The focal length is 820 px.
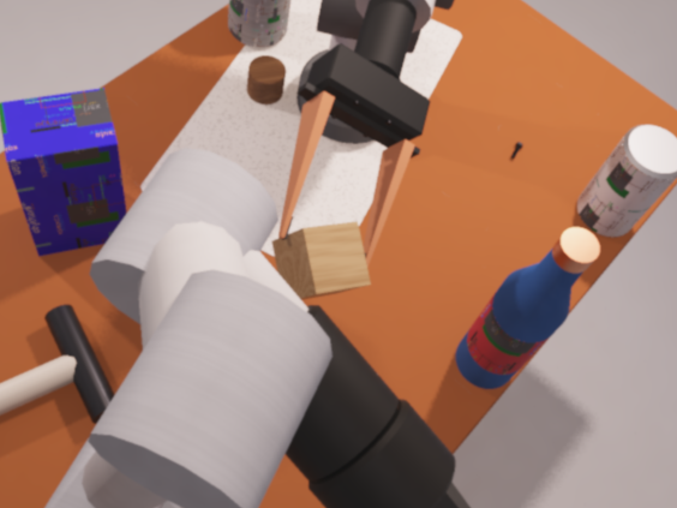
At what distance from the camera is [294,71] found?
3.128 feet

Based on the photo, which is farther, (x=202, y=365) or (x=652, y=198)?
(x=652, y=198)

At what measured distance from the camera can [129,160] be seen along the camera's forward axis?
0.86 metres

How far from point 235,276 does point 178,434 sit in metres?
0.07

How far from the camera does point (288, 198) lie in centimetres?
63.2

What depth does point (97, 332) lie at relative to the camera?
76.3 centimetres

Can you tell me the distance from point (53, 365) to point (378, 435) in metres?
0.39

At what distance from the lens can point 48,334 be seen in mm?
755

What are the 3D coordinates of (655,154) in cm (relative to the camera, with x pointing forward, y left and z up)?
(81.3, -31.4, 9.8)

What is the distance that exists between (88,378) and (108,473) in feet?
0.89

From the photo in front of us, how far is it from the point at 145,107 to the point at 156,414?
0.65 m

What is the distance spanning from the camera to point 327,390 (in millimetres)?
428

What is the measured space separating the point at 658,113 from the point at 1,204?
0.76 m

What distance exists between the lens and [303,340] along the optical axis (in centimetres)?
33.5

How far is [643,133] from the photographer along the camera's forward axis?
2.703ft

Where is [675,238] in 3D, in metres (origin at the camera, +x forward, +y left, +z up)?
(1.698, -0.694, 0.032)

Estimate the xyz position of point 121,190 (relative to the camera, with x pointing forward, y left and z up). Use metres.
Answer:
(0.738, 0.196, 0.057)

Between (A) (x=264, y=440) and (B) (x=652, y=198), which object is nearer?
(A) (x=264, y=440)

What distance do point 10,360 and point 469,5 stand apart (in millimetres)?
699

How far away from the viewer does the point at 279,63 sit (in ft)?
2.98
